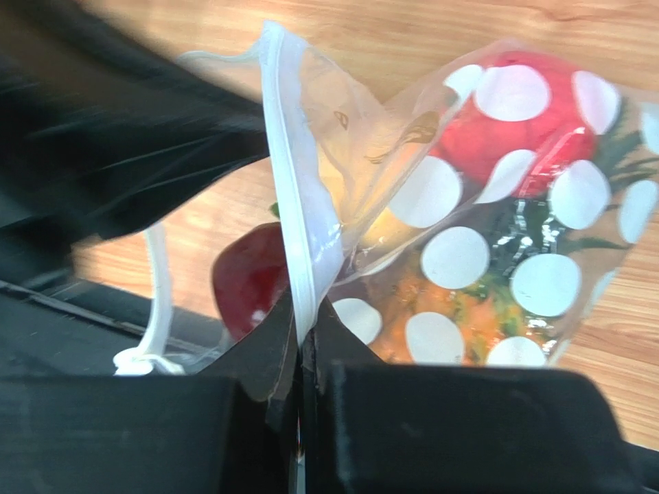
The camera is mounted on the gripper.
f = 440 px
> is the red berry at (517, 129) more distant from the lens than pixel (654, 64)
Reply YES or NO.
NO
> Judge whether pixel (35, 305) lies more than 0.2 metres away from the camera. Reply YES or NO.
YES
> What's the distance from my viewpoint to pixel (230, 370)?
0.080 metres
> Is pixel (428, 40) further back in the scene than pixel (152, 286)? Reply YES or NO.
NO
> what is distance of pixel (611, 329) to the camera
0.294 metres
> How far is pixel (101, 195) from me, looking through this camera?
0.132 metres
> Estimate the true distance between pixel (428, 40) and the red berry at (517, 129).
0.111 metres
